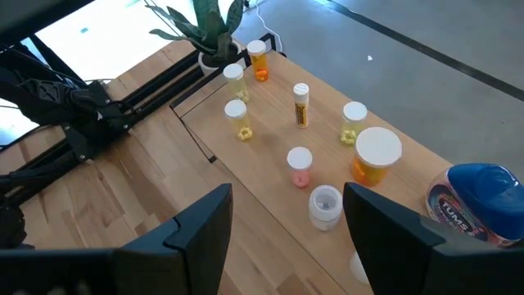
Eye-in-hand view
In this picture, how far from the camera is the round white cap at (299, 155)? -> 283 millimeters
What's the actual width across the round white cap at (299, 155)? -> 27 millimeters
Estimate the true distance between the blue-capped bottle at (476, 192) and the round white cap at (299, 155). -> 155 millimeters
